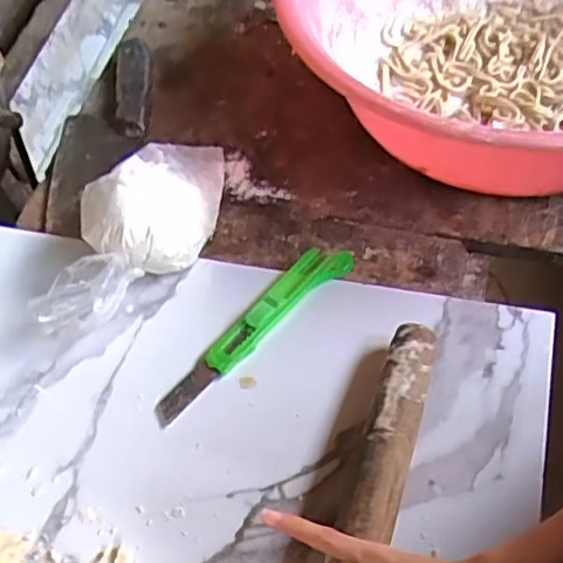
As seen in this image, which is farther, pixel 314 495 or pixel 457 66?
pixel 457 66

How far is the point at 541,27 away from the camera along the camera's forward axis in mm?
708

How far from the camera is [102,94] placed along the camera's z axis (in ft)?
2.342

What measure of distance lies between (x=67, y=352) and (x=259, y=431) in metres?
0.159

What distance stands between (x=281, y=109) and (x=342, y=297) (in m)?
0.232

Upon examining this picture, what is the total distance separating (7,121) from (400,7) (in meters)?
0.495

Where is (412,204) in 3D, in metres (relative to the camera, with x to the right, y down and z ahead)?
(0.117, -0.065, 0.594)

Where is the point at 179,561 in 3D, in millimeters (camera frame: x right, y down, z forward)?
(-66, 179, 411)

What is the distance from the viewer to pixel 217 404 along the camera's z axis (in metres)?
0.474

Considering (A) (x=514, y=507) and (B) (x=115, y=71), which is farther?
(B) (x=115, y=71)

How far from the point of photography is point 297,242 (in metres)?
0.577

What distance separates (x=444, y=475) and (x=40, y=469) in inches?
10.87

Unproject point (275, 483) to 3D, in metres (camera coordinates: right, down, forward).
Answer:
(-0.004, 0.138, 0.438)

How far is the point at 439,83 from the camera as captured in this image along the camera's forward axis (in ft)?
2.207

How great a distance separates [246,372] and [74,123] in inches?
12.79

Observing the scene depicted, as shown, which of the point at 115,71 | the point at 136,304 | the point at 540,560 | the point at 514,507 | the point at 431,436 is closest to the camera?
the point at 540,560

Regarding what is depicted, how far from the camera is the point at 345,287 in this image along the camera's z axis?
20.84 inches

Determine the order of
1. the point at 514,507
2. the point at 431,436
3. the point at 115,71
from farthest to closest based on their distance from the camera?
the point at 115,71, the point at 431,436, the point at 514,507

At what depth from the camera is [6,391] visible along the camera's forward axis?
0.504m

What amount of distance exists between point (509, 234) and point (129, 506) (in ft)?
1.226

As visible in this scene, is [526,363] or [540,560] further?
[526,363]

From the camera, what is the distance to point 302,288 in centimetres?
52.8

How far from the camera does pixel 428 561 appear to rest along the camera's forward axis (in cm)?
34.8
